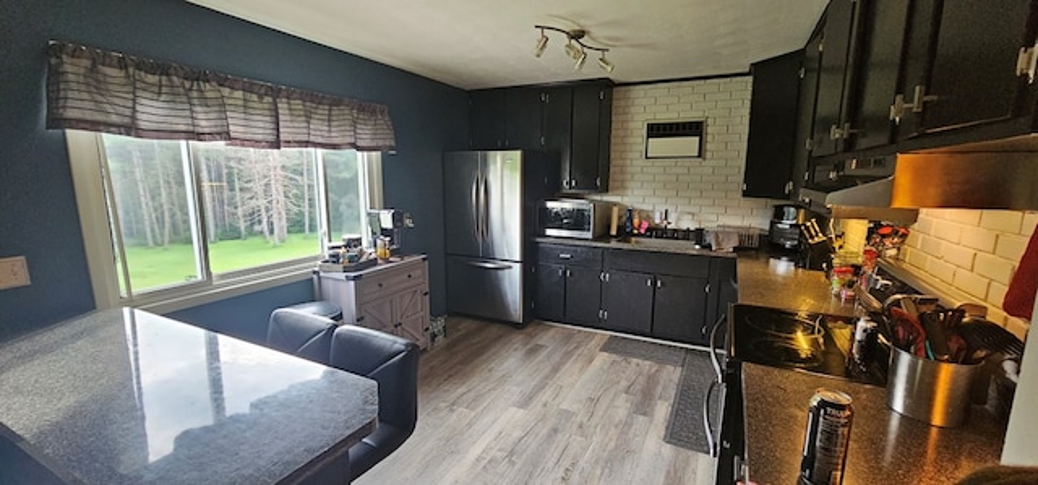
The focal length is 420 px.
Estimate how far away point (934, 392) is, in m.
1.000
